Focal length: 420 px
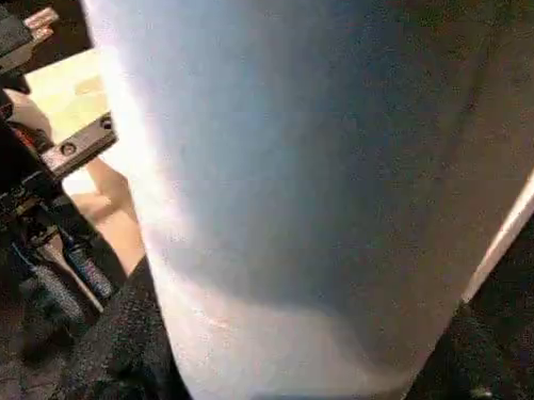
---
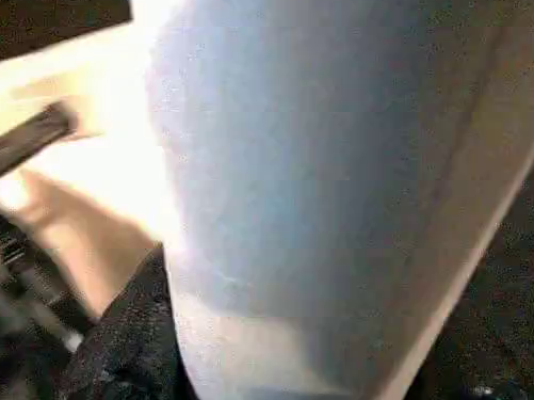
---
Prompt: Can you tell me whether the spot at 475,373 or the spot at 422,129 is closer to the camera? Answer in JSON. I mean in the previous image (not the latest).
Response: {"answer": "spot at 422,129"}

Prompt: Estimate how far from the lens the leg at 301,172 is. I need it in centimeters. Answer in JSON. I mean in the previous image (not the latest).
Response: {"answer_cm": 4.1}

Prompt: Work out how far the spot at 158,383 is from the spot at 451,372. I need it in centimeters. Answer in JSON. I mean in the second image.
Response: {"answer_cm": 4.9}

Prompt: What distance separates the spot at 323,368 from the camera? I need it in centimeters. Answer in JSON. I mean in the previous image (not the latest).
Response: {"answer_cm": 5.9}

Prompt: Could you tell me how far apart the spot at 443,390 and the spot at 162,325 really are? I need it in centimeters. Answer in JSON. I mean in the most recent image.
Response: {"answer_cm": 5.0}

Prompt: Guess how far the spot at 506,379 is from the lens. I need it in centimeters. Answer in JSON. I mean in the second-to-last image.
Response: {"answer_cm": 7.0}

